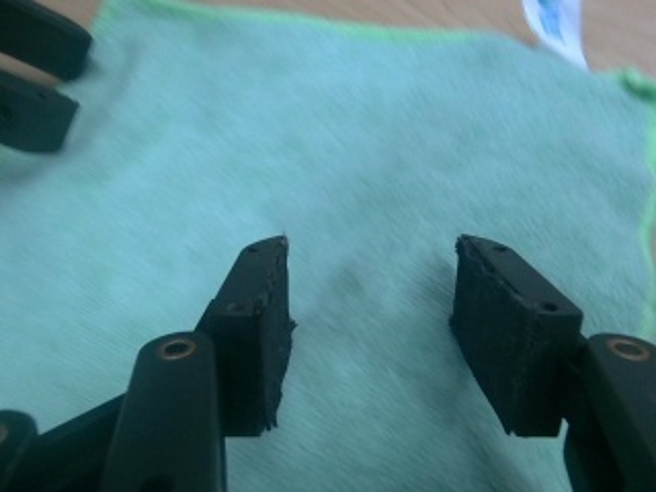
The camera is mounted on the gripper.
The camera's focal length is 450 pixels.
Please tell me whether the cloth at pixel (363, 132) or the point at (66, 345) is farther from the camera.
the cloth at pixel (363, 132)

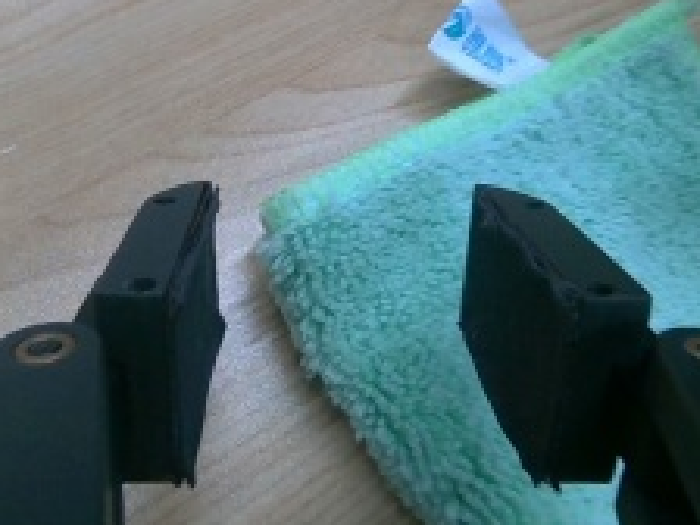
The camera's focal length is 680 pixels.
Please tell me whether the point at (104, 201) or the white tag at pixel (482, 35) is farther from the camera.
the white tag at pixel (482, 35)

